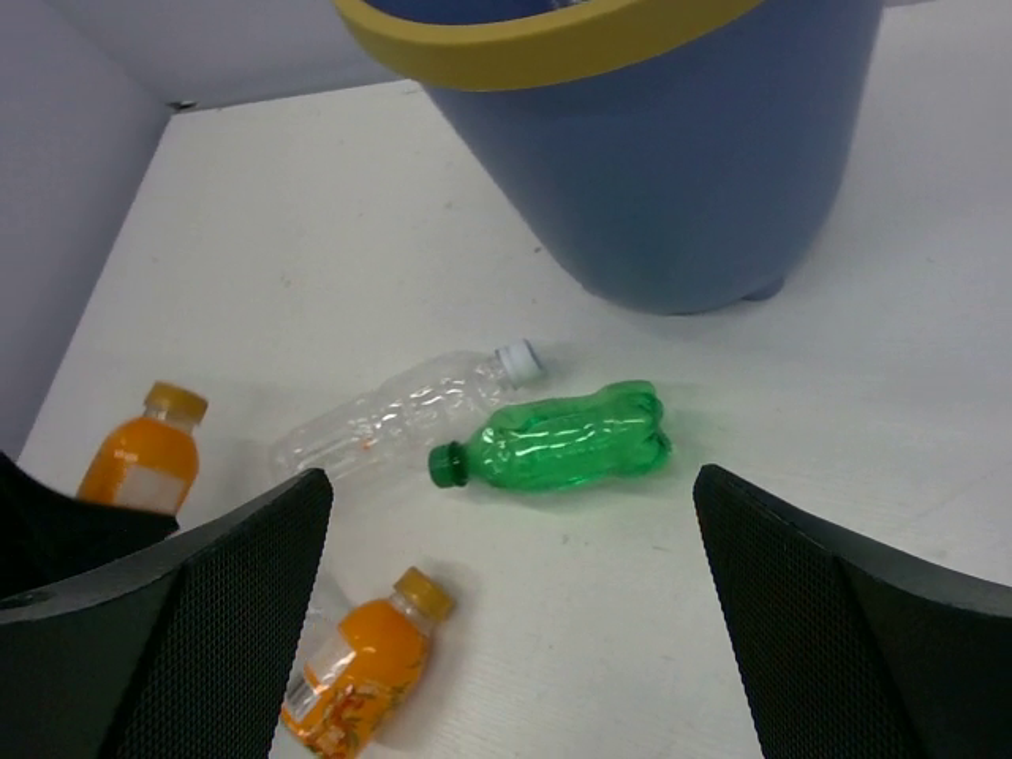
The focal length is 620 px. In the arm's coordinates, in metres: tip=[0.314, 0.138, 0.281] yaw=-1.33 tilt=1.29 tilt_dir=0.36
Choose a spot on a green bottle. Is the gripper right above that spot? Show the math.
Green bottle: at (557, 443)
Going straight down, the gripper lands at: (688, 575)
Error right in the picture ≈ -0.066 m
Error up in the picture ≈ 0.077 m
Picture right, in the arm's axes = (cos(yaw), sin(yaw)) = (cos(-1.33), sin(-1.33)) = (0.238, -0.971)
Picture up, in the arm's axes = (-sin(yaw), cos(yaw)) = (0.971, 0.238)
Move = error right * picture right + error up * picture up = -0.066 * (0.238, -0.971) + 0.077 * (0.971, 0.238) = (0.059, 0.082) m
New position = tip + move = (0.314, 0.138) + (0.059, 0.082) = (0.373, 0.220) m
Distance to move = sqrt(0.059^2 + 0.082^2) = 0.101 m
Lined up (within 0.02 m)? 0.101 >= 0.02, so no
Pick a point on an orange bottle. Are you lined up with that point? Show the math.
Orange bottle: at (353, 683)
Going straight down, the gripper lands at: (688, 575)
Error right in the picture ≈ -0.193 m
Error up in the picture ≈ -0.063 m
Picture right, in the arm's axes = (cos(yaw), sin(yaw)) = (cos(-1.33), sin(-1.33)) = (0.238, -0.971)
Picture up, in the arm's axes = (-sin(yaw), cos(yaw)) = (0.971, 0.238)
Move = error right * picture right + error up * picture up = -0.193 * (0.238, -0.971) + (-0.063) * (0.971, 0.238) = (-0.107, 0.172) m
New position = tip + move = (0.314, 0.138) + (-0.107, 0.172) = (0.207, 0.310) m
Distance to move = sqrt((-0.107)^2 + 0.172^2) = 0.203 m
Lined up (within 0.02 m)? 0.203 >= 0.02, so no
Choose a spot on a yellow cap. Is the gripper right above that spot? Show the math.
Yellow cap: at (430, 600)
Going straight down, the gripper lands at: (688, 575)
Error right in the picture ≈ -0.160 m
Error up in the picture ≈ -0.013 m
Picture right, in the arm's axes = (cos(yaw), sin(yaw)) = (cos(-1.33), sin(-1.33)) = (0.238, -0.971)
Picture up, in the arm's axes = (-sin(yaw), cos(yaw)) = (0.971, 0.238)
Move = error right * picture right + error up * picture up = -0.160 * (0.238, -0.971) + (-0.013) * (0.971, 0.238) = (-0.051, 0.152) m
New position = tip + move = (0.314, 0.138) + (-0.051, 0.152) = (0.263, 0.290) m
Distance to move = sqrt((-0.051)^2 + 0.152^2) = 0.160 m
Lined up (within 0.02 m)? 0.160 >= 0.02, so no
